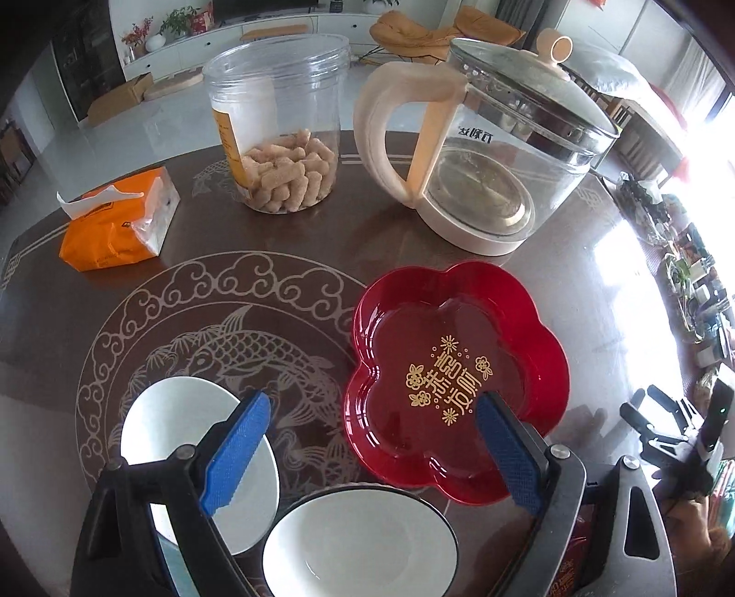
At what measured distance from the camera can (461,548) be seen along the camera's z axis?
0.164 metres

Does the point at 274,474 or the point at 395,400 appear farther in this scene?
the point at 395,400

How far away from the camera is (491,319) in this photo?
0.226 metres

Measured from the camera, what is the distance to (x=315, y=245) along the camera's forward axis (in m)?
0.245

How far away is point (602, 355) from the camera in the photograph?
0.246 metres

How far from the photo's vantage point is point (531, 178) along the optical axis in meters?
0.195

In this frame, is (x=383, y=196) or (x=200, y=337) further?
(x=383, y=196)

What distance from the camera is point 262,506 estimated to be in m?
0.123

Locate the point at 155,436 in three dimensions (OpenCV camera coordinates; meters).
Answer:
(-0.140, 0.078, 0.131)

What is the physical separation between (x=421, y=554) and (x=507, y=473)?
4.38 inches

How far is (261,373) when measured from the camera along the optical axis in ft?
0.655

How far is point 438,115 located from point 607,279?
32.2 cm

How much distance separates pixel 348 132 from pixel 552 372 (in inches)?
14.04

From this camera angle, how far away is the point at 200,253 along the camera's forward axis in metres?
0.228

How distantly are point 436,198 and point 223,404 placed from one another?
241mm

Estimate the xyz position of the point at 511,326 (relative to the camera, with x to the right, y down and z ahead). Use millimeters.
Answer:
(118, 9, 217)

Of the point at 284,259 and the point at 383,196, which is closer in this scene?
the point at 284,259
